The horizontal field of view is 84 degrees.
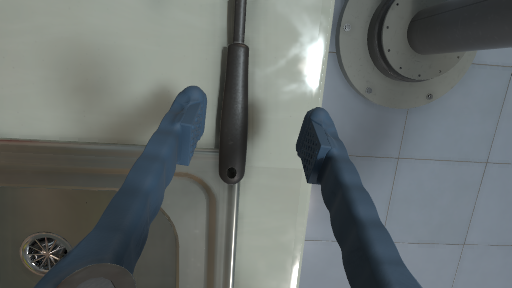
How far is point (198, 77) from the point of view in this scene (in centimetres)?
25.1

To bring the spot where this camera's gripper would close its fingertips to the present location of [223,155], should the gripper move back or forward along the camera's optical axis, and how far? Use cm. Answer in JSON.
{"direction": "forward", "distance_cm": 7.5}

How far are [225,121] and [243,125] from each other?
16 mm

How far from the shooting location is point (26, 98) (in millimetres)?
246

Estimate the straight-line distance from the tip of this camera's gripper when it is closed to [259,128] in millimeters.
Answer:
90

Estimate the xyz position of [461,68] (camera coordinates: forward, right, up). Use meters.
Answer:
(1.082, 0.781, 0.287)

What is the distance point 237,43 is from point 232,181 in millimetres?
119

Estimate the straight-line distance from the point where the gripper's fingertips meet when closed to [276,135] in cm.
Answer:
9.5

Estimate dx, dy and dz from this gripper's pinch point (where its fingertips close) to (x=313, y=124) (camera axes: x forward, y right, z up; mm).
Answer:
(-16, 34, -3)

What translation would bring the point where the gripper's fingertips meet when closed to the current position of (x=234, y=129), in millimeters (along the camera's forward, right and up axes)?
(69, -17, -1)

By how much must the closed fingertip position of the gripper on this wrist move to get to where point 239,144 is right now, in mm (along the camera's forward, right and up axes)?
(73, -13, -14)

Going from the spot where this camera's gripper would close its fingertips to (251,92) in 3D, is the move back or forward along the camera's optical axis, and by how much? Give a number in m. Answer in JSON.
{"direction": "forward", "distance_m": 0.081}

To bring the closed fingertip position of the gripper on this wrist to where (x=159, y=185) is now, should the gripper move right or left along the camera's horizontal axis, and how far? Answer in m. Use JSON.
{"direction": "left", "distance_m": 0.035}

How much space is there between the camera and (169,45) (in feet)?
0.797

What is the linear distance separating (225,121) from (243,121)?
15mm

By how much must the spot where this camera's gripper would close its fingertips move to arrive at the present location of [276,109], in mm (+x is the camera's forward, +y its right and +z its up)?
(86, 20, 18)

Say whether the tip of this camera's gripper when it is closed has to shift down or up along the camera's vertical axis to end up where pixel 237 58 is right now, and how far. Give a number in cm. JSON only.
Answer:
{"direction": "up", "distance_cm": 5.6}

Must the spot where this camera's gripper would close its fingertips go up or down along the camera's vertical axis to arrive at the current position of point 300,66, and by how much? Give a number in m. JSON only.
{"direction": "up", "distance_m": 0.056}

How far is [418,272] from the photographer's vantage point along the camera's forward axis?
53.40 inches

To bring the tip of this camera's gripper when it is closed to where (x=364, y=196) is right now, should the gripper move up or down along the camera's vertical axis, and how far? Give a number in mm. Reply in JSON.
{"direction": "down", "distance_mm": 35}
